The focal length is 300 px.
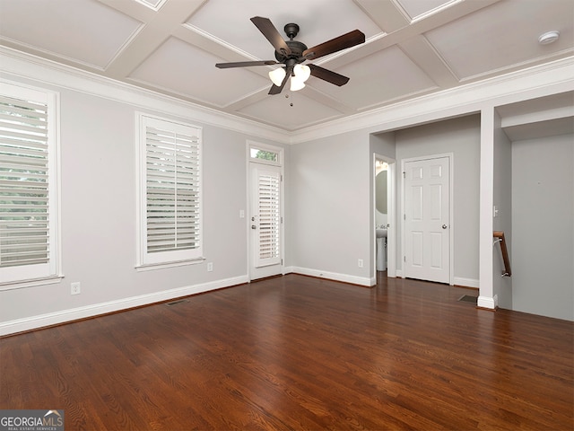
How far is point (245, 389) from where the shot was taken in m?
2.03

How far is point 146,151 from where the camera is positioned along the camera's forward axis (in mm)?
3910

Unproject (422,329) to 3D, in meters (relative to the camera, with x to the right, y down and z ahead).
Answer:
(1.39, 1.17, 3.03)

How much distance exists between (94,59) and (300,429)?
3.80 metres

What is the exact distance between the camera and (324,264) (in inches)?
215

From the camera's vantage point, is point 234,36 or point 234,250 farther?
point 234,250

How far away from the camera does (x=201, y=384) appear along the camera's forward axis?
2.10 metres

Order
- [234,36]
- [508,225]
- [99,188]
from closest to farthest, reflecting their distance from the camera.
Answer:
[234,36] < [99,188] < [508,225]

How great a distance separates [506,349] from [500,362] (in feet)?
0.98

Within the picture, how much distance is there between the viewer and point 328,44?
2.25 metres

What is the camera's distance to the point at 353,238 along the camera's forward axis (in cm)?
499

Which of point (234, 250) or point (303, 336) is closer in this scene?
point (303, 336)

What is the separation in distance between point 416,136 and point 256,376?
4.73m

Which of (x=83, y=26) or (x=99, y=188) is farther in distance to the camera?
(x=99, y=188)

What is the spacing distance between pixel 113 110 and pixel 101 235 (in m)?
1.53

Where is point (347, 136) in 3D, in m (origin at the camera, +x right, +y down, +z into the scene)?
(1.04, -1.35, 5.08)

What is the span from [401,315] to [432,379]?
4.49ft

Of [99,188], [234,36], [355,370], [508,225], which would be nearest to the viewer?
[355,370]

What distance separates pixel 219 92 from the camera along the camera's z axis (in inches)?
156

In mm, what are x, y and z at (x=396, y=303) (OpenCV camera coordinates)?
(1455, 1170, 3912)

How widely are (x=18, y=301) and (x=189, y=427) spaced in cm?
254

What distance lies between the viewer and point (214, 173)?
184 inches

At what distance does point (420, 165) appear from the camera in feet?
17.0
